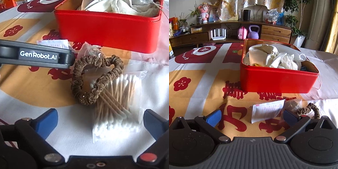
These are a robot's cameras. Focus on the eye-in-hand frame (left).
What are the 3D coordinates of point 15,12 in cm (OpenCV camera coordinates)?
(-23.4, -22.8, 46.0)

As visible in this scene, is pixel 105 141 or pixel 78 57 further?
pixel 78 57

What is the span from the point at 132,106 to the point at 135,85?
1.22 inches

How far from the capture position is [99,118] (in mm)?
156

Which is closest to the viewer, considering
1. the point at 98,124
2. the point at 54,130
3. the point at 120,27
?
the point at 98,124

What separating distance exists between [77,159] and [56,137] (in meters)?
0.12

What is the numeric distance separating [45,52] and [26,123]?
0.08m

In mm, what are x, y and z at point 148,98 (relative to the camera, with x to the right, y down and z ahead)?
(74, 17, 178)

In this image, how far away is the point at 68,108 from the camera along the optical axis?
19.1 cm

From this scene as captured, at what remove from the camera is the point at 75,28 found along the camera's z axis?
0.850 feet

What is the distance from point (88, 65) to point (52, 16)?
0.24 meters

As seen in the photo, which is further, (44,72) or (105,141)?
(44,72)

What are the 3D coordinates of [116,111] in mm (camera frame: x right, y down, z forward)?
(31, 26, 153)

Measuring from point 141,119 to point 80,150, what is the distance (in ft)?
0.23

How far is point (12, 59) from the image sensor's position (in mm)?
131

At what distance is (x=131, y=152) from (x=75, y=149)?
5.5cm

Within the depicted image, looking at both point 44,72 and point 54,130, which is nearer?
point 54,130

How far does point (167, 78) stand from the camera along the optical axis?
18.6 cm

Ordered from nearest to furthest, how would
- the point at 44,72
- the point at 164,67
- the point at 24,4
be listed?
the point at 164,67 → the point at 44,72 → the point at 24,4

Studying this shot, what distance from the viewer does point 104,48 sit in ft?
0.84

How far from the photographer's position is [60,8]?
273mm

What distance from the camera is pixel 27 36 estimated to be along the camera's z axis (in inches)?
12.88

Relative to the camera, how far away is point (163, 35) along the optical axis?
0.26 m
